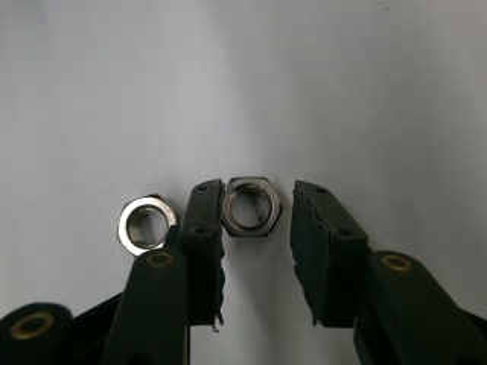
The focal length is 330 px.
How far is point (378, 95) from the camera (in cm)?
12.6
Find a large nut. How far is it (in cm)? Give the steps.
Position in the image: (253, 186)
Endpoints: (252, 177), (252, 236)
Size in pixels = 236 - 177 = 59 px
Actual size ≈ 2.1 cm
Distance = focal length * actual size / size in pixels = 330 * 2.1 / 59 = 11.7 cm
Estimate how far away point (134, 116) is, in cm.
13.3
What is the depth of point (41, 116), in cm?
13.7
